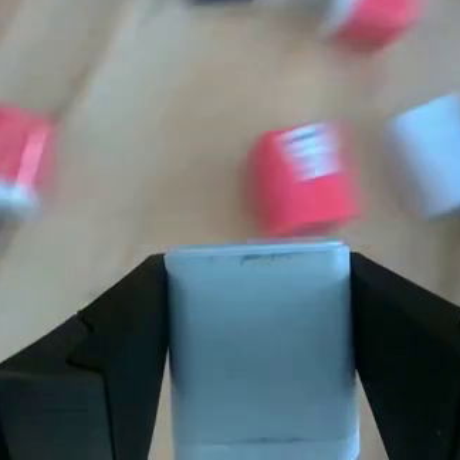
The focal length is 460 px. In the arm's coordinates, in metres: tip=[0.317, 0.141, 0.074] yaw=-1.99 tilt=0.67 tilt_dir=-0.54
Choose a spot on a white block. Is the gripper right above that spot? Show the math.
White block: pixel (459, 168)
Going straight down, the gripper lands at: (267, 282)
Offset right in the picture ≈ 0.097 m
Offset up in the picture ≈ 0.060 m
Picture right, in the arm's axes = (cos(yaw), sin(yaw)) = (cos(-1.99), sin(-1.99)) = (-0.407, -0.913)
Picture up, in the arm's axes = (-sin(yaw), cos(yaw)) = (0.913, -0.407)
Move = offset right · picture right + offset up · picture up = 0.097 · (-0.407, -0.913) + 0.060 · (0.913, -0.407) = (0.015, -0.113) m
Goal = tip + move = (0.317, 0.141) + (0.015, -0.113) = (0.332, 0.028) m
Length of the move = √(0.015² + (-0.113)²) = 0.114 m
Lined up (within 0.02 m)? 0.114 ≥ 0.02, so no
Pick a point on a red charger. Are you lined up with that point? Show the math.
Red charger: pixel (301, 178)
Going straight down, the gripper lands at: (267, 282)
Offset right in the picture ≈ 0.024 m
Offset up in the picture ≈ 0.047 m
Picture right, in the arm's axes = (cos(yaw), sin(yaw)) = (cos(-1.99), sin(-1.99)) = (-0.407, -0.913)
Picture up, in the arm's axes = (-sin(yaw), cos(yaw)) = (0.913, -0.407)
Move = offset right · picture right + offset up · picture up = 0.024 · (-0.407, -0.913) + 0.047 · (0.913, -0.407) = (0.033, -0.041) m
Goal = tip + move = (0.317, 0.141) + (0.033, -0.041) = (0.350, 0.100) m
Length of the move = √(0.033² + (-0.041)²) = 0.053 m
Lined up (within 0.02 m)? 0.053 ≥ 0.02, so no
